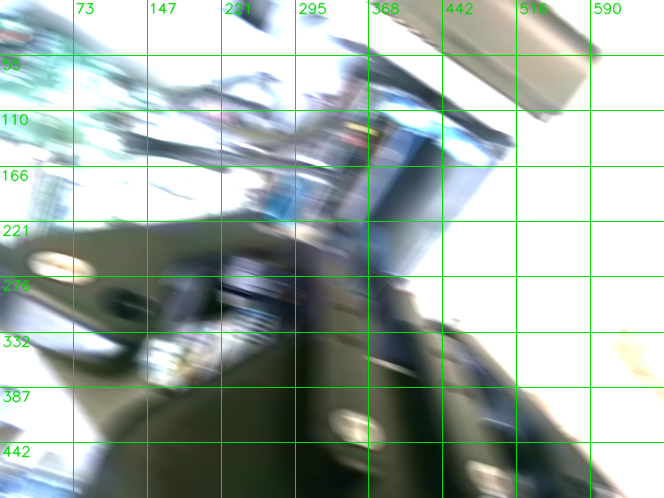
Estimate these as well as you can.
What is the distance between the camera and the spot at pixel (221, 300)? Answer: 103 mm
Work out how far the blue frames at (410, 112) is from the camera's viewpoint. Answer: 179 mm
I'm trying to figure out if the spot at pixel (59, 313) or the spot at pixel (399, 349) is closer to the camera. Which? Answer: the spot at pixel (59, 313)
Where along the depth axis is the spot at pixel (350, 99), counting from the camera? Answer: 228 mm
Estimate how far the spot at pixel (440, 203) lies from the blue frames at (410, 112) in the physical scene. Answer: 73 mm
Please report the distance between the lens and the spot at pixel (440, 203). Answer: 238 mm
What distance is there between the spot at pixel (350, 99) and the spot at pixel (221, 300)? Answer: 163 mm
